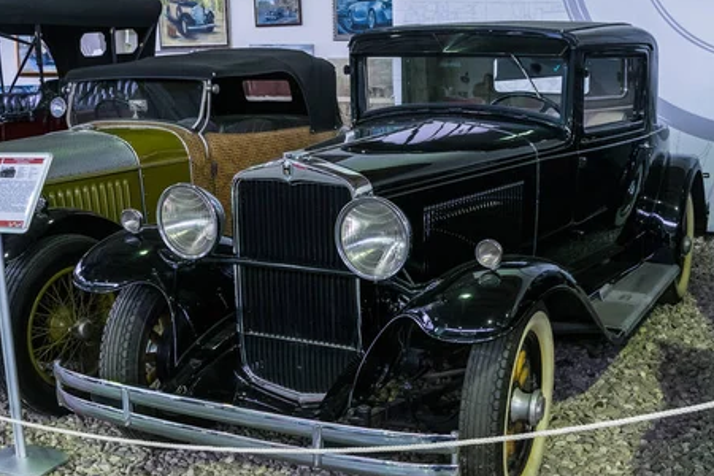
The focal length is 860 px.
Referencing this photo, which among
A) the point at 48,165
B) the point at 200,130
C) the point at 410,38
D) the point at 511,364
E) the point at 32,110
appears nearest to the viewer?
the point at 511,364

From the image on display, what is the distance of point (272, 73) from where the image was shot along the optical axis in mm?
5586

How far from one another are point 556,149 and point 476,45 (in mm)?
617

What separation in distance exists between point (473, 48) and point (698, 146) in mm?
3548

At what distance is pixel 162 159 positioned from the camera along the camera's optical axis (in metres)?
4.86

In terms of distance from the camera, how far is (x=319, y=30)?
933 cm

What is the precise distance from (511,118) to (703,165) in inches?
135

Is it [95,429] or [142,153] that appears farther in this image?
[142,153]

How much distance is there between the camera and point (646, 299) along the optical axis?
4.20 m

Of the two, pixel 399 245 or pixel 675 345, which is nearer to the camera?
pixel 399 245

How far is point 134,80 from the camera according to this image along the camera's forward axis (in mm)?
5395

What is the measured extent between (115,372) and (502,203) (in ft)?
5.57

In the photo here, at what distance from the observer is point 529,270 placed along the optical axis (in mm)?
2909

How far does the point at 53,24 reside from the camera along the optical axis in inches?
260

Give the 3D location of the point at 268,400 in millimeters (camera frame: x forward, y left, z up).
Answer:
(3187, 325, -603)

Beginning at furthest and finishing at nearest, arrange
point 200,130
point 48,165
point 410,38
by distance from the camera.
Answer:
1. point 200,130
2. point 410,38
3. point 48,165

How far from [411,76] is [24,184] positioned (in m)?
1.92

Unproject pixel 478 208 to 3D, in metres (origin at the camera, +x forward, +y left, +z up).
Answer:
(3.53, -0.50, 0.12)

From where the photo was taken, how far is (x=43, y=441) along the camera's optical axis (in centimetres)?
379

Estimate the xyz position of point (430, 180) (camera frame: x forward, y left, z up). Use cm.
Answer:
(327, -28, 22)

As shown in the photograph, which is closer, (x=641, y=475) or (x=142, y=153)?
(x=641, y=475)

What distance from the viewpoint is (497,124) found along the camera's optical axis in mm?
3986

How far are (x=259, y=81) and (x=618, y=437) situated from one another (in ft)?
13.1
